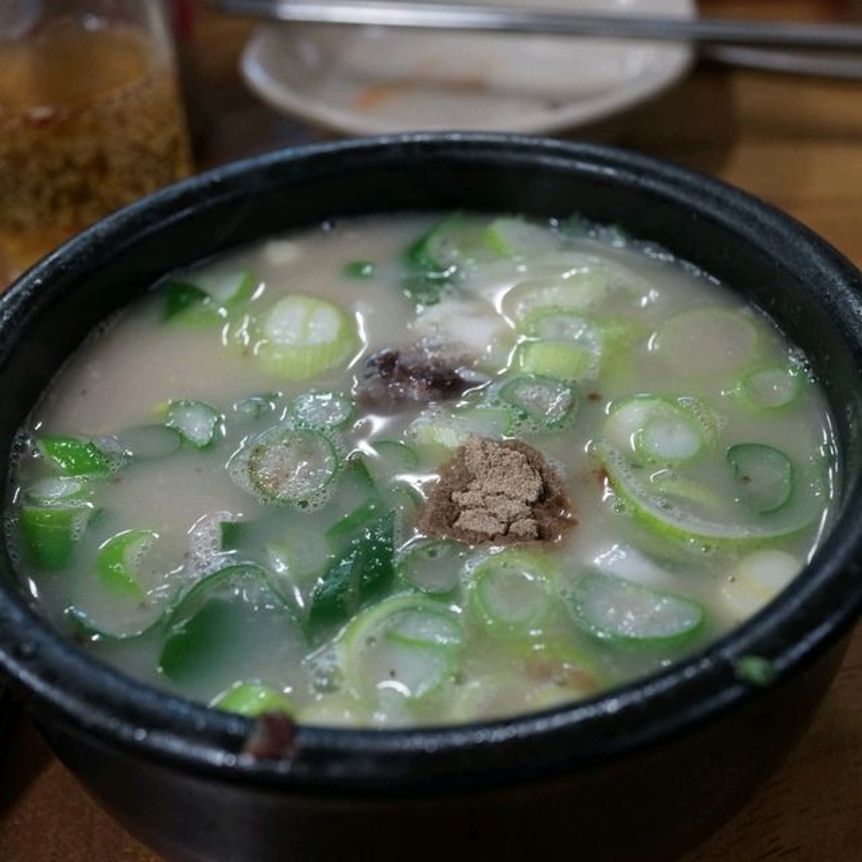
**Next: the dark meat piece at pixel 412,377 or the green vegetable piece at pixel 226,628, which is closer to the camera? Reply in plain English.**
The green vegetable piece is closer to the camera.

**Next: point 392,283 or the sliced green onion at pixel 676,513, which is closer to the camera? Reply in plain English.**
The sliced green onion at pixel 676,513 is closer to the camera.

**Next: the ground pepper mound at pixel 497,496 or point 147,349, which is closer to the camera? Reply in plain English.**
The ground pepper mound at pixel 497,496 is closer to the camera.

